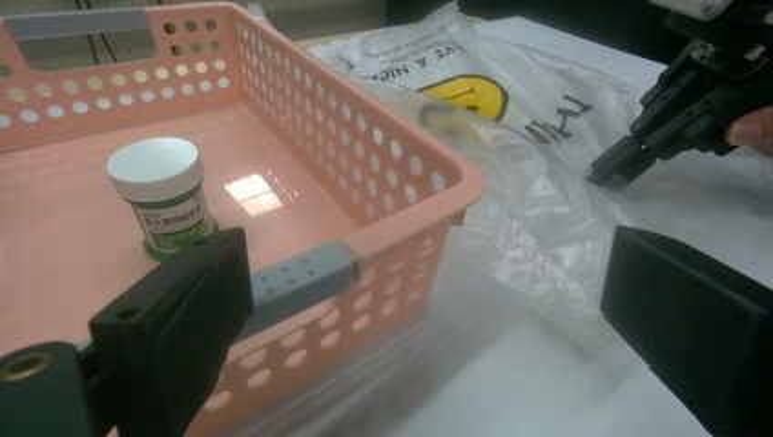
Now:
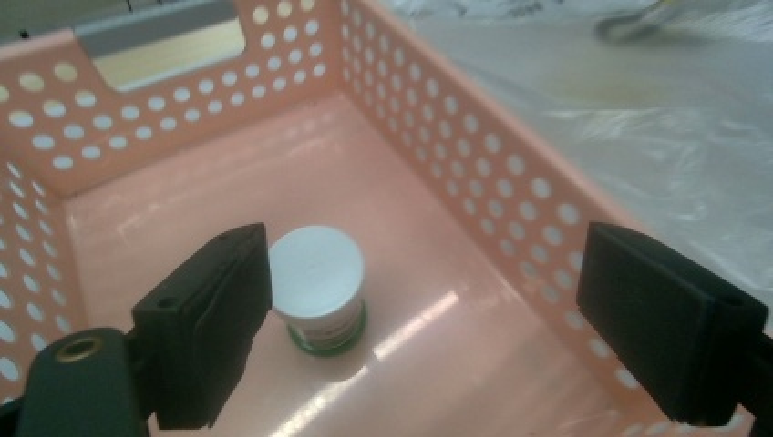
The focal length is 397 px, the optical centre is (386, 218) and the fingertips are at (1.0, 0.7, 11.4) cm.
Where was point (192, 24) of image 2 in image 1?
[107, 25]
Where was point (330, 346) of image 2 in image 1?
[172, 246]
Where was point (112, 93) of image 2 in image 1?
[29, 71]
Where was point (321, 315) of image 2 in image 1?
[151, 181]
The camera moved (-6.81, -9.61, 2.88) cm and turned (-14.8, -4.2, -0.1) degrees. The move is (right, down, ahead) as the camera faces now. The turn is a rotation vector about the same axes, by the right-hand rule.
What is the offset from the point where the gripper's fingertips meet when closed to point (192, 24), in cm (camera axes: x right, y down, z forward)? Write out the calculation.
Same point in image 1: (107, 25)
Lens distortion: small
Corrected for the turn = (107, 25) rotated by (14.8, 4.2, 0.1) degrees = (104, -109)
Disparity in y = -109 - 24 = -133 px
Pixels from centre = -109 - 218 = -327 px
Depth = (focal length * move down - pixels from centre * move ahead) / disparity = (397 * (-9.61) - (-327) * 2.88) / (-133) = (-3815.17 - (-941.76)) / (-133) = -2873.41 / (-133) = 21.6 cm
Right of the camera ~ -10.7 cm
Down from the camera ~ -10.8 cm
From the fingertips = (right, down, depth) - fingertips = (-10.7, -10.8, 21.6) - (1.0, 0.7, 11.4) = (-11.7, -11.5, 10.2) cm
Between the fingers? no
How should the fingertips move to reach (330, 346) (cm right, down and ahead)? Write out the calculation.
Same point in image 1: (172, 246)
Lens distortion: small
Corrected for the turn = (172, 246) rotated by (14.8, 4.2, 0.1) degrees = (205, 143)
Disparity in y = 143 - 346 = -203 px
Pixels from centre = 143 - 218 = -75 px
Depth = (focal length * move down - pixels from centre * move ahead) / disparity = (397 * (-9.61) - (-75) * 2.88) / (-203) = (-3815.17 - (-216)) / (-203) = -3599.17 / (-203) = 17.7 cm
Right of the camera = (x - centre x) * depth / focal length = (330 - 386) * 17.7 / 397 = -2.5 cm
Down from the camera = (y - centre y) * depth / focal length = (346 - 218) * 17.7 / 397 = 5.7 cm
From the fingertips = (right, down, depth) - fingertips = (-2.5, 5.7, 17.7) - (1.0, 0.7, 11.4) = (-3.5, 5.0, 6.3) cm
Between the fingers? no
